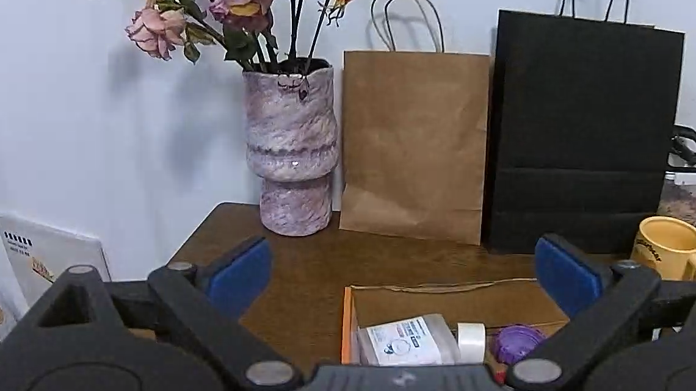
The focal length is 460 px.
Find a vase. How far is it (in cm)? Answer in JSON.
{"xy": [290, 132], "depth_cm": 57.5}
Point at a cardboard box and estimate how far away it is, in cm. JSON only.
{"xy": [497, 303], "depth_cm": 44.7}
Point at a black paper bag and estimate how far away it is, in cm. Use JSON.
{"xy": [582, 94], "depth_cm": 55.5}
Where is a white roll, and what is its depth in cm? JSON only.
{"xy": [470, 333], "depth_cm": 39.9}
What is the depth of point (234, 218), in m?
0.67
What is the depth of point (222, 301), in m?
0.11
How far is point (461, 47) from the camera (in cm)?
65.2
